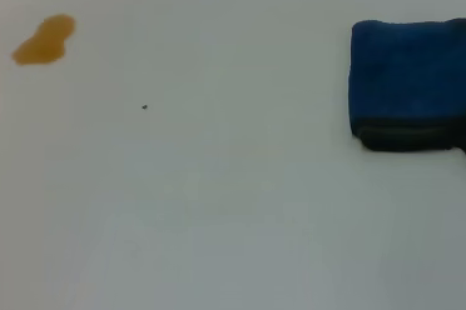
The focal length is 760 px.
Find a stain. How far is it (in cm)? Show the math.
Position in the image: (43, 48)
Endpoints: (28, 64), (72, 18)
Apparent size = √((72 − 28)² + (64 − 18)²) = 64 px
Real size ≈ 5.5 cm
Depth = focal length × real size ÷ apparent size = 760 × 5.5 ÷ 64 = 65.3 cm
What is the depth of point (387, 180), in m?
0.548
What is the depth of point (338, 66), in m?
0.607
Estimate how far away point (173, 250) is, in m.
0.528
